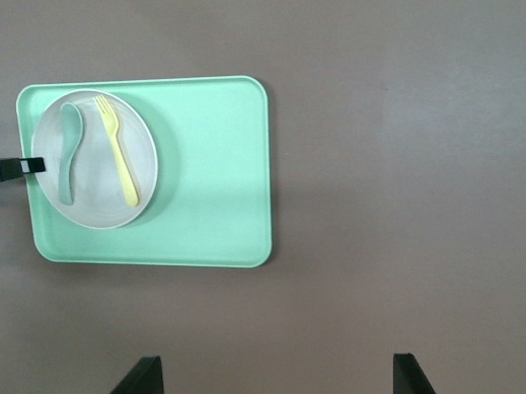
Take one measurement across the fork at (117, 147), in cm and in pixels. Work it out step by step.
True size ≈ 16.4 cm
Edges: (102, 95), (135, 205)
Size in the image = √((135 - 102)² + (205 - 95)²) = 115 px
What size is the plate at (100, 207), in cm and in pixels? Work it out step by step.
True size ≈ 20.2 cm
Edges: (94, 90), (94, 228)
Size in the image = 228 - 90 = 138 px
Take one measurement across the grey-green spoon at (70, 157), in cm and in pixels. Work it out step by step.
True size ≈ 15.0 cm
Edges: (70, 205), (71, 103)
Size in the image = √((71 - 70)² + (205 - 103)²) = 102 px
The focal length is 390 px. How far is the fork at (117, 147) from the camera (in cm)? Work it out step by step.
Depth = focal length · true size / size in the image = 390 · 16.4 / 115 = 55.6 cm
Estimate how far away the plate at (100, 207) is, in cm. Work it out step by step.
Depth = focal length · true size / size in the image = 390 · 20.2 / 138 = 57.1 cm
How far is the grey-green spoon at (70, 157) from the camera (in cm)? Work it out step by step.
Depth = focal length · true size / size in the image = 390 · 15.0 / 102 = 57.4 cm
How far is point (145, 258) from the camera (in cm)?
60.3
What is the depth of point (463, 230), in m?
0.53
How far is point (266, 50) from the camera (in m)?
0.52
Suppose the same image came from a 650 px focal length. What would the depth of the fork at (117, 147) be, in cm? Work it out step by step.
Depth = focal length · true size / size in the image = 650 · 16.4 / 115 = 92.7 cm
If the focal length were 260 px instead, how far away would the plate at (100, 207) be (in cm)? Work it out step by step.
Depth = focal length · true size / size in the image = 260 · 20.2 / 138 = 38.1 cm
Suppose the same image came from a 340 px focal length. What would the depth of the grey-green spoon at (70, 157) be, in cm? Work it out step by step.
Depth = focal length · true size / size in the image = 340 · 15.0 / 102 = 50.0 cm
